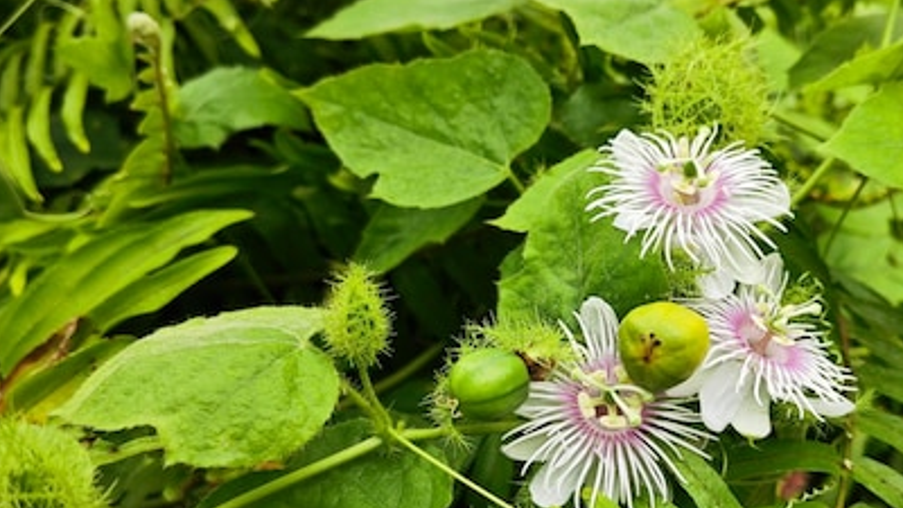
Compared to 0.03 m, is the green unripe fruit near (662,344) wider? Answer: No
